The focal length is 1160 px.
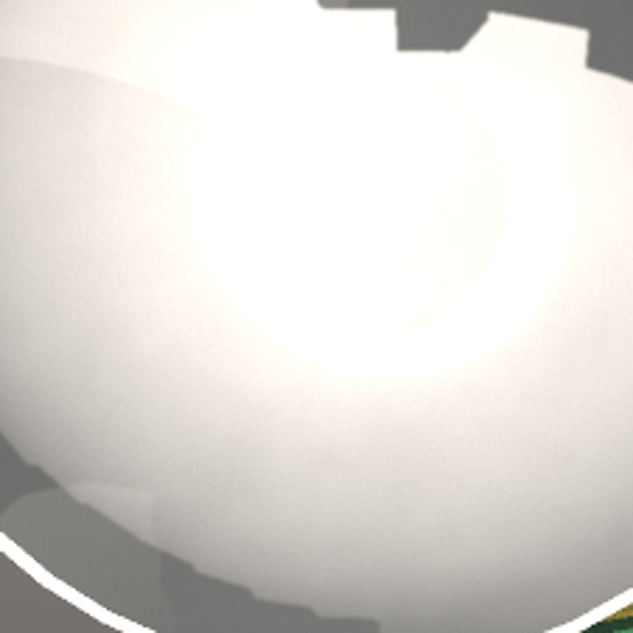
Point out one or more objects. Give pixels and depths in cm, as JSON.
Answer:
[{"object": "bowl", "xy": [354, 217], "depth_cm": 22.7}]

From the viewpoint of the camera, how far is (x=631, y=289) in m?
0.22

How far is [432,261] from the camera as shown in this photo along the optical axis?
0.23m

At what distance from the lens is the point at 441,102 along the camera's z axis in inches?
8.55

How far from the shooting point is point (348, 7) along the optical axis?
0.21 meters

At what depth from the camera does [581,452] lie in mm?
226

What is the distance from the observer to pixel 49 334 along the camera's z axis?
0.22 m
